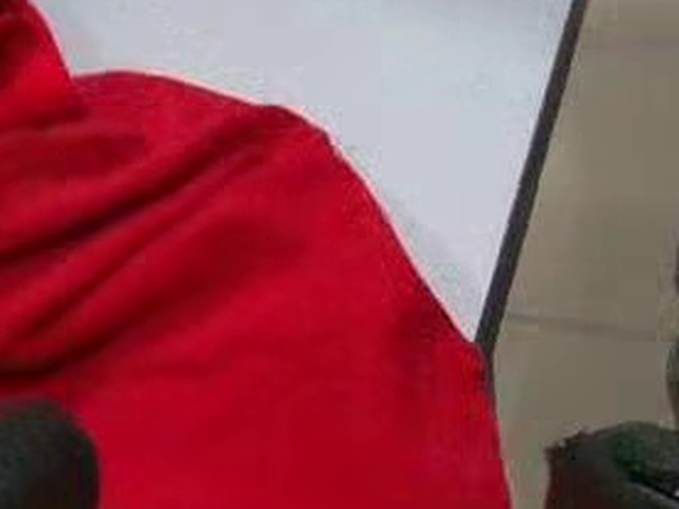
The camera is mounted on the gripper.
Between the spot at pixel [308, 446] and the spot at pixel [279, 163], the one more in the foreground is the spot at pixel [308, 446].
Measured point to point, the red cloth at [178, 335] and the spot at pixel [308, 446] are 45 mm apart.
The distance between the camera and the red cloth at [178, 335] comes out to 216 mm.
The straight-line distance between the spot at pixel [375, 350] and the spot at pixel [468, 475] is 34 mm.
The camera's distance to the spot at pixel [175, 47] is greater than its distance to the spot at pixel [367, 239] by 99 mm.
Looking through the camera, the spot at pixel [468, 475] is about 181 mm away.
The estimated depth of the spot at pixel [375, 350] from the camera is 202 mm.
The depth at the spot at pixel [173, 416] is 197 mm.
